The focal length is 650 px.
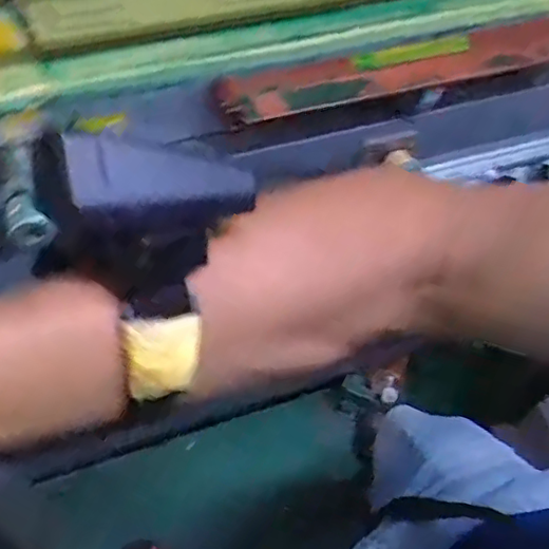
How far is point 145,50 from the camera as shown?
585 millimetres

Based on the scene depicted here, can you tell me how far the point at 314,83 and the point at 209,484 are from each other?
0.822 m

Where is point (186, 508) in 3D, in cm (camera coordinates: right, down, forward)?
(-16.4, 43.5, 119.5)

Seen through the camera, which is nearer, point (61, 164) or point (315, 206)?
point (315, 206)

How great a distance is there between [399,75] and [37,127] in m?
0.321

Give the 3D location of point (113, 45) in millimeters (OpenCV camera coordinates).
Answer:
(-141, -200, 587)

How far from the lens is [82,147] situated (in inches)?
23.42

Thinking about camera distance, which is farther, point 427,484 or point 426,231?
point 427,484

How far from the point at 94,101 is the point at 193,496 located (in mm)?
834

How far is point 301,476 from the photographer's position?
1188 mm

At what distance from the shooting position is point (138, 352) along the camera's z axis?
0.222 metres

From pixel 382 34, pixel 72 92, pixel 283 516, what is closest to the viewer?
pixel 72 92

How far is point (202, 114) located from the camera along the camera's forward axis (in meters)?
0.595

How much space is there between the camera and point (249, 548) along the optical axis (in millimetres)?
1207

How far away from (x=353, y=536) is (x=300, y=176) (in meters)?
0.786

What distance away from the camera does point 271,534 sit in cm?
119.2

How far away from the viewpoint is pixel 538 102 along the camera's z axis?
702 mm

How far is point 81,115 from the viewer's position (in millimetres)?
586

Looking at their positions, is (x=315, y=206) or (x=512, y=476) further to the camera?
(x=512, y=476)

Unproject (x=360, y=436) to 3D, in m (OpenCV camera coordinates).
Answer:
(0.152, 0.287, 1.141)

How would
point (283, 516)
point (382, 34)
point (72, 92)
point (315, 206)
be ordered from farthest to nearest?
1. point (283, 516)
2. point (382, 34)
3. point (72, 92)
4. point (315, 206)

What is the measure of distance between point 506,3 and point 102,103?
40.3 centimetres

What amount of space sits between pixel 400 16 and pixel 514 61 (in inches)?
4.64
